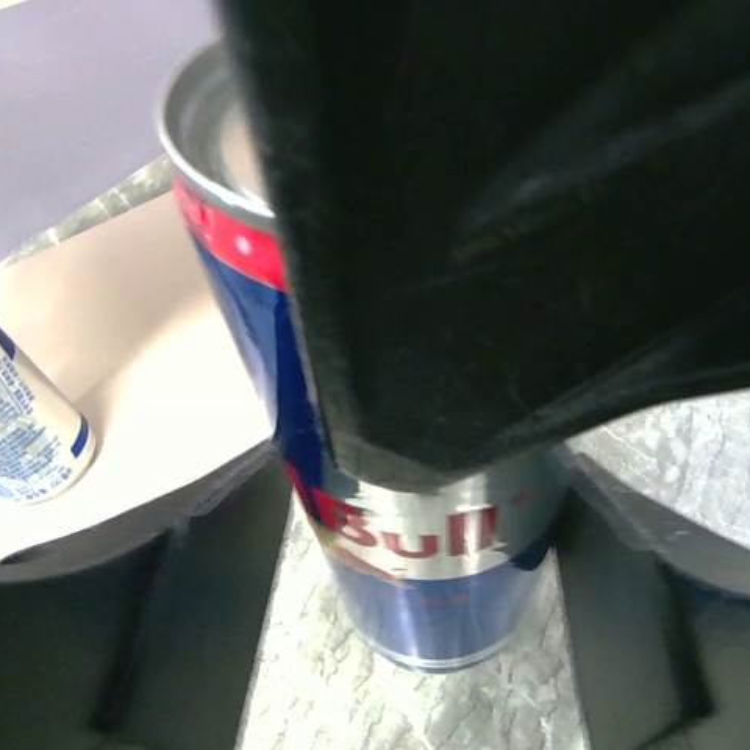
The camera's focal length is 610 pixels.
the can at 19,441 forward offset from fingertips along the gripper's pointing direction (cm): 6.1
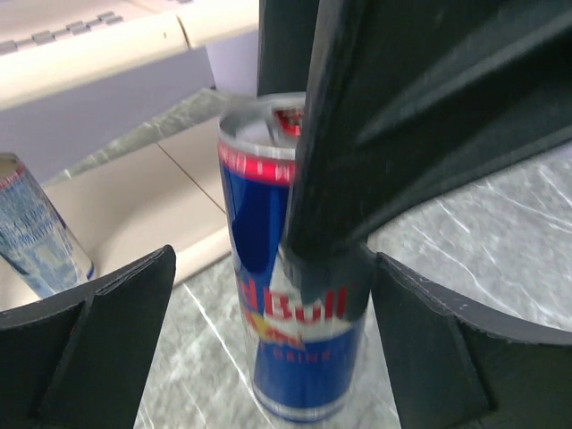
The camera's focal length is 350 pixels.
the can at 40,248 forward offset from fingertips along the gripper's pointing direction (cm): 7.5
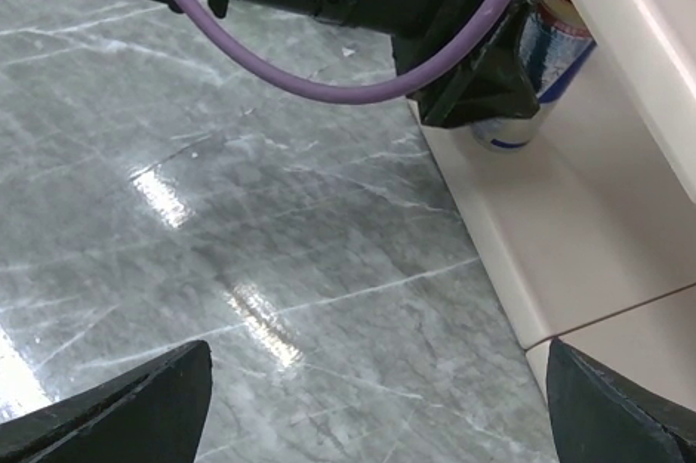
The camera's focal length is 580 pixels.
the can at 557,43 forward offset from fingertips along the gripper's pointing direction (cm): 24.8
